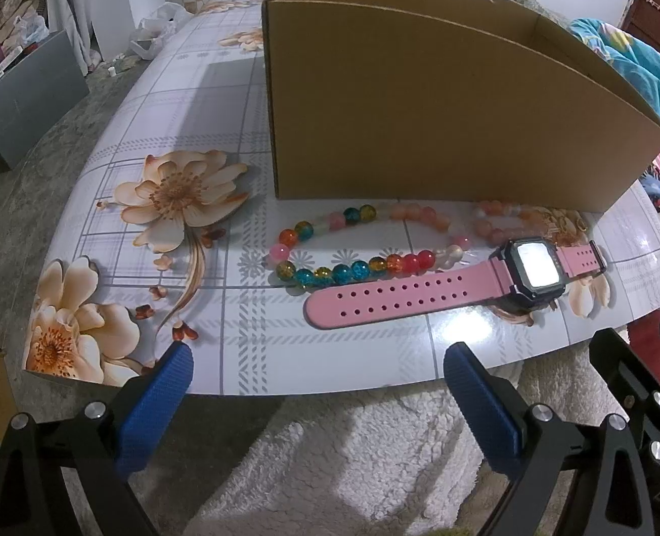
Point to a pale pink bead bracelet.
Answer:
[497,219]

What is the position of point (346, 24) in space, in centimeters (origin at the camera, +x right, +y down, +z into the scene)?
(0.7, -8.6, 8.4)

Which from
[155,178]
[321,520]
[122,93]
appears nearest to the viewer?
[321,520]

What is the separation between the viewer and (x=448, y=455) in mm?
143

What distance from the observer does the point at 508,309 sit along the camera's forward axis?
0.508ft

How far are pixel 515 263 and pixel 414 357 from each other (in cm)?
7.8

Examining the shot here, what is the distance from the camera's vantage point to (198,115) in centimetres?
20.8

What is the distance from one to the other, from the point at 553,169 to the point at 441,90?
0.11 meters

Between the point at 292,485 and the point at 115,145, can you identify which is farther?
the point at 115,145

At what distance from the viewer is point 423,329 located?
147 millimetres

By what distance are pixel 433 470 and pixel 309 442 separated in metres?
0.07

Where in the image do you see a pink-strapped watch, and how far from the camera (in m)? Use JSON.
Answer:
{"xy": [441, 287], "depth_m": 0.154}

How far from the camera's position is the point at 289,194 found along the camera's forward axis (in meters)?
0.17

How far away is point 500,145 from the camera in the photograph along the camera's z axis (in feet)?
0.46

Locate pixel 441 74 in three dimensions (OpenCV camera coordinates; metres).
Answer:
(0.047, -0.079, 0.104)

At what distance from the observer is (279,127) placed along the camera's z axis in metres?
0.13

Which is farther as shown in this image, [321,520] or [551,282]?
[551,282]

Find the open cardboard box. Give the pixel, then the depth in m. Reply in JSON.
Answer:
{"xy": [416, 113], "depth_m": 0.124}

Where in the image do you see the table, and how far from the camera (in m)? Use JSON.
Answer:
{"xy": [193, 113], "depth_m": 0.209}

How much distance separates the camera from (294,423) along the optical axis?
0.508 ft

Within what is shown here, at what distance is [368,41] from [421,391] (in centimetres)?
16.0
